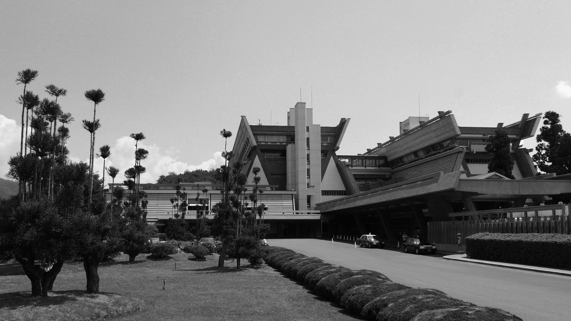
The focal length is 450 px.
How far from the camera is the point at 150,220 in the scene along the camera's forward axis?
77062 millimetres

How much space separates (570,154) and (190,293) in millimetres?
49544

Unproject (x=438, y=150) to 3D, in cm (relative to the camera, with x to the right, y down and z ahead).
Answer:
(2513, -159, 7444)

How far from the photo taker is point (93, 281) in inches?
558

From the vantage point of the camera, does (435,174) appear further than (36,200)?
Yes

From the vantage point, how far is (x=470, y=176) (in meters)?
70.3

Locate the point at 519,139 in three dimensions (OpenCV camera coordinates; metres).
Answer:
(38.84, -3.43, 75.25)

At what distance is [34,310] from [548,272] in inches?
866

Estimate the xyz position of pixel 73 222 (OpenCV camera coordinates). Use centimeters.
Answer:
(-568, 166, 1211)

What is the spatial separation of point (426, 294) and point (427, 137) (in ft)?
225

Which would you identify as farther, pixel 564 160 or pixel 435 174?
pixel 564 160

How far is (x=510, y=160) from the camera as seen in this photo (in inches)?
2222

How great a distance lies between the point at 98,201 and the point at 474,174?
68.4 m

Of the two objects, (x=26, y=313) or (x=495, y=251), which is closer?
(x=26, y=313)

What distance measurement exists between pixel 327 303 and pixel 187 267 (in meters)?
15.4

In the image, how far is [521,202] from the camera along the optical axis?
1551 inches

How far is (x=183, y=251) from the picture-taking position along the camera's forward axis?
38.9 m

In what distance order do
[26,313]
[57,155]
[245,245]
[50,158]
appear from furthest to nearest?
1. [245,245]
2. [57,155]
3. [50,158]
4. [26,313]

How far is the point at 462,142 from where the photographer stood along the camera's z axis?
254ft

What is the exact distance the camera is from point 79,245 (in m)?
12.3

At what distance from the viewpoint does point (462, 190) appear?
34.8 m

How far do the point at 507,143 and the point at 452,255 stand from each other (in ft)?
95.2

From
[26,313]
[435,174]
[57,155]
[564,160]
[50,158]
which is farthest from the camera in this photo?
[564,160]
